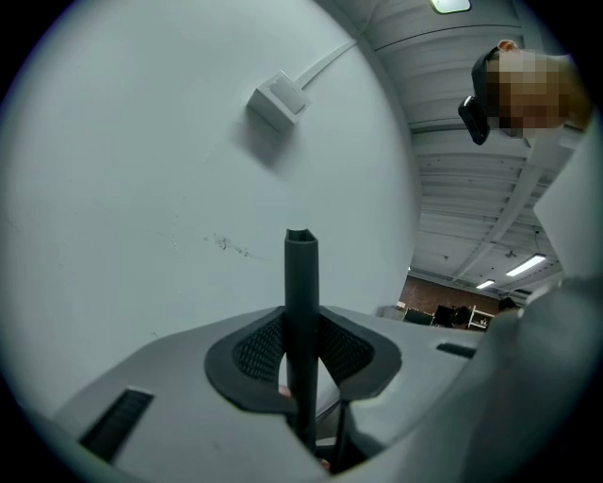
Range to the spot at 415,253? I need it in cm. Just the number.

387.2

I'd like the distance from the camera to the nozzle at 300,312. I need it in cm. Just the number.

9.3

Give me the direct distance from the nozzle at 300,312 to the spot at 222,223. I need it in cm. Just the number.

18.2

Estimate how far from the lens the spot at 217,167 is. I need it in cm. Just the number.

18.2

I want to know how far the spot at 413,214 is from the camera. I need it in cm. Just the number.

124.1

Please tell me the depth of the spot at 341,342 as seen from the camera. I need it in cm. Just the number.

7.5

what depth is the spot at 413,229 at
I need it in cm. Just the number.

134.2

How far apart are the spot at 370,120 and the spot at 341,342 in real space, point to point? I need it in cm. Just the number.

71.3

